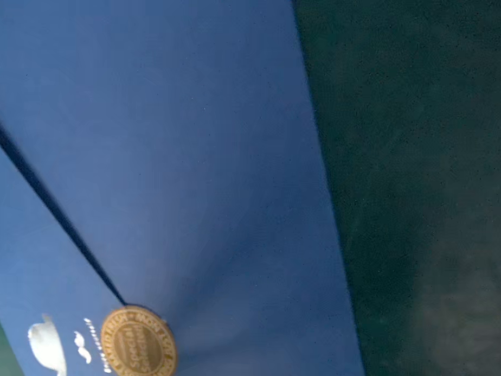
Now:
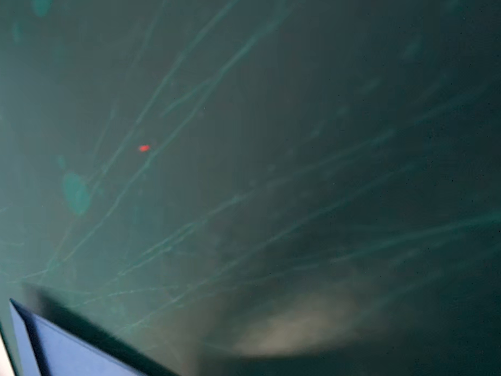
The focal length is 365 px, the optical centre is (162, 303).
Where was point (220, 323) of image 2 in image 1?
moved
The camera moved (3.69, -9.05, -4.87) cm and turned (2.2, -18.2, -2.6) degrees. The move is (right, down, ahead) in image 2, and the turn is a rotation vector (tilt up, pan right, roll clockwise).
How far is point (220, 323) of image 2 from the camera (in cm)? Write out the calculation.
Match in image 1: it moved, so can't triangulate
Depth: about 8.8 cm
